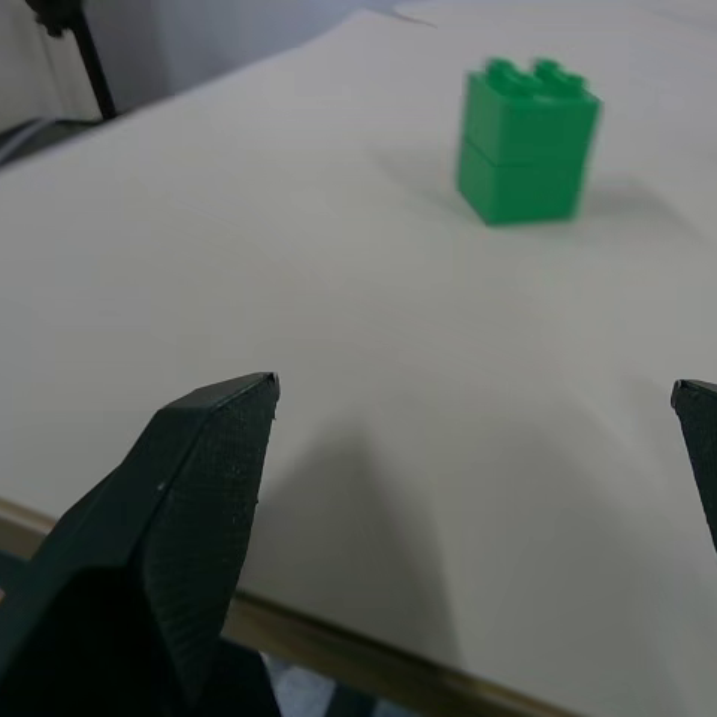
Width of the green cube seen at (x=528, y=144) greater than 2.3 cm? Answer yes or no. yes
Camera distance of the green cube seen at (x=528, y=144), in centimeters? 18.2 cm
